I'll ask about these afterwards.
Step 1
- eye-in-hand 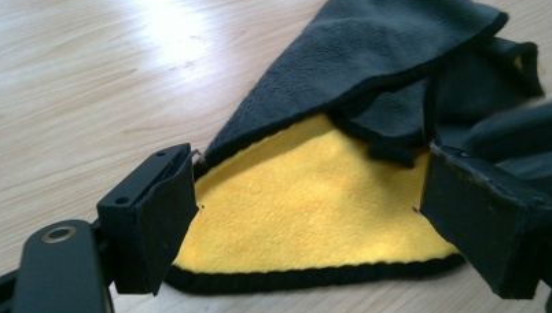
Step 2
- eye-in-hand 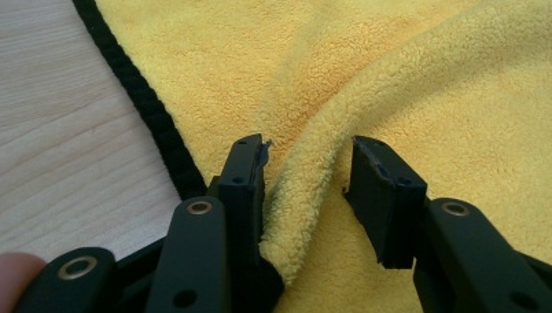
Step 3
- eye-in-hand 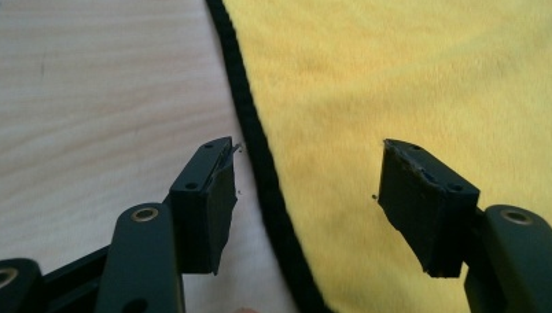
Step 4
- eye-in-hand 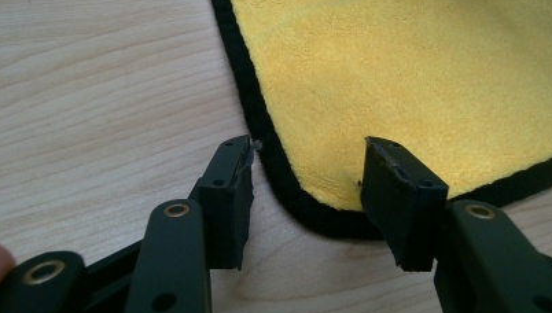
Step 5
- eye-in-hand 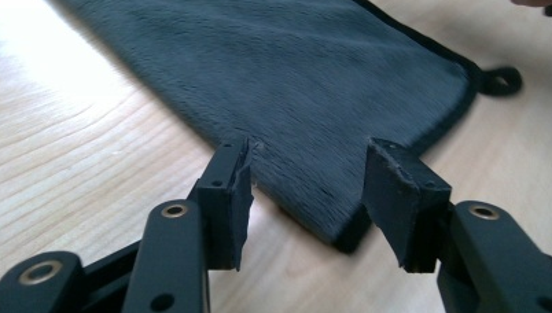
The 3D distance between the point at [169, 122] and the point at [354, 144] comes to 10.2 centimeters.
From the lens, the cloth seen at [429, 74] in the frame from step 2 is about 11.8 centimeters away.
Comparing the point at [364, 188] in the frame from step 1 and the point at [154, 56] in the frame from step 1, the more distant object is the point at [154, 56] in the frame from step 1.
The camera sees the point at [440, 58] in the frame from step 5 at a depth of 22.7 centimeters.
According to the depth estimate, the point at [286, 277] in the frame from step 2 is 8.1 centimeters from the camera.
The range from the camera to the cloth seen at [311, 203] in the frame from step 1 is 17.6 centimeters.
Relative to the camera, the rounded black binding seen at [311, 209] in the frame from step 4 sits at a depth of 11.0 centimeters.
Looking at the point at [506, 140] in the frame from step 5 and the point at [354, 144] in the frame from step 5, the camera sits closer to the point at [354, 144] in the frame from step 5.
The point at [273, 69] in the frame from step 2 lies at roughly 13.5 centimeters from the camera.
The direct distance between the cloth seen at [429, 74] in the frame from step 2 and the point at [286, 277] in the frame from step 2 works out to 9.6 centimeters.
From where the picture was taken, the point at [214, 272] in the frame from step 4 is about 10.0 centimeters away.
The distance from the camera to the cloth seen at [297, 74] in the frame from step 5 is 19.1 centimeters.
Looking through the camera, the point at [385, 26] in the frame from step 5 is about 23.8 centimeters away.
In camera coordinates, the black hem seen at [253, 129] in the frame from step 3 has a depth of 14.4 centimeters.
